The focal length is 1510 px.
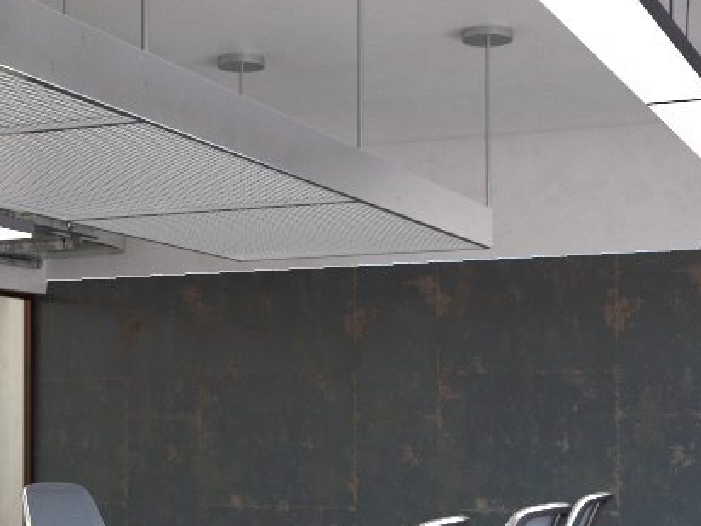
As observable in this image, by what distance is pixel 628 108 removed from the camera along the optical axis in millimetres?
9201

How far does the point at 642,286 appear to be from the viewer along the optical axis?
9557 millimetres

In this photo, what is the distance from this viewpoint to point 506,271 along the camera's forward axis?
32.5 ft

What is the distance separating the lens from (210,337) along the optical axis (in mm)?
10698

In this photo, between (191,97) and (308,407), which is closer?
(191,97)

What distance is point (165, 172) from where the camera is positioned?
531cm

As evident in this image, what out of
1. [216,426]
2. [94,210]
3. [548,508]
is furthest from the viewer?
[216,426]

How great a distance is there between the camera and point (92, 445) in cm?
1099

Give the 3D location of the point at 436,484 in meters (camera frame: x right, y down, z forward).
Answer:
(0.57, 1.47, 9.94)

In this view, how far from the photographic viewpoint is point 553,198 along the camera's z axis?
984cm

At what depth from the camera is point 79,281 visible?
36.6 ft

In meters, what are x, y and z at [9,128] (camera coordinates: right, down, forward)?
(-1.01, -0.39, 4.50)

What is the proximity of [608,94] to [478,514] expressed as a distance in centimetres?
286

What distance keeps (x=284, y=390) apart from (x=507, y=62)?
3322mm

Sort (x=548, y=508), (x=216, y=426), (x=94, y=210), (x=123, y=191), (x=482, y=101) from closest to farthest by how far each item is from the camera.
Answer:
(x=548, y=508), (x=123, y=191), (x=94, y=210), (x=482, y=101), (x=216, y=426)

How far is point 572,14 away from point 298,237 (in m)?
3.35

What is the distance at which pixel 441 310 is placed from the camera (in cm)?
1005

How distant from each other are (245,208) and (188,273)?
16.0ft

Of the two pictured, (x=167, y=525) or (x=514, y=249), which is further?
(x=167, y=525)

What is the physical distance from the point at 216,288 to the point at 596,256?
2.73 metres

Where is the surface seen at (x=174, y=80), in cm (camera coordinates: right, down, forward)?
(-52, -53, 449)

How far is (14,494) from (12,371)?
0.90 m

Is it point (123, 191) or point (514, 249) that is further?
point (514, 249)
